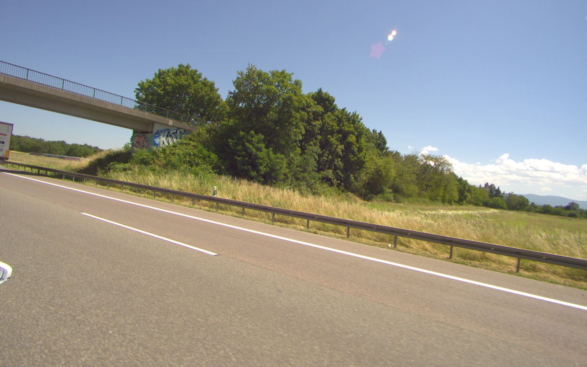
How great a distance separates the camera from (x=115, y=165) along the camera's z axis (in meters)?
31.2

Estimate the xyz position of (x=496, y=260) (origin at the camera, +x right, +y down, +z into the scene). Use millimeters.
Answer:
(7769, 2540, 11603)

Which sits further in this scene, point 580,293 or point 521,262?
point 521,262

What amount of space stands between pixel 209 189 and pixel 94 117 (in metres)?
17.1

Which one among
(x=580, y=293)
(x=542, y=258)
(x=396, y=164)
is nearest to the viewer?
(x=580, y=293)

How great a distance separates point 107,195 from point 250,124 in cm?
1857

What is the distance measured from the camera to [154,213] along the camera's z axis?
12.3 metres

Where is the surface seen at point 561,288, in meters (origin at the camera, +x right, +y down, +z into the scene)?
(7.10, 2.49, 8.05)

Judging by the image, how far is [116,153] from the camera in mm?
36614

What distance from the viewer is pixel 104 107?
94.7 feet

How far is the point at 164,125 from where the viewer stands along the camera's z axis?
33.8 meters

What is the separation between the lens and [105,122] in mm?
31494

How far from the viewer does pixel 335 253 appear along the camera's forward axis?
28.8 ft

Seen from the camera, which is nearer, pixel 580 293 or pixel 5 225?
pixel 5 225

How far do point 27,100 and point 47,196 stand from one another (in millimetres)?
20045

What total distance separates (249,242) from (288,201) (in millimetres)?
9897

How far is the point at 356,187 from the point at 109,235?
4215 cm

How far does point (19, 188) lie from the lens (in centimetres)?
1465

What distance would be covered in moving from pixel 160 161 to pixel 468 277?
2899cm

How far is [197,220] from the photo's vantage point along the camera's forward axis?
1181cm

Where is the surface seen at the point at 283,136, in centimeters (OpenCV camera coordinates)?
(-126, -590, 3379)

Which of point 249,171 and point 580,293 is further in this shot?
point 249,171

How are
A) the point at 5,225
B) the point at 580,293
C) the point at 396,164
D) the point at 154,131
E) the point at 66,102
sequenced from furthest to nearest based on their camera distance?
the point at 396,164, the point at 154,131, the point at 66,102, the point at 580,293, the point at 5,225
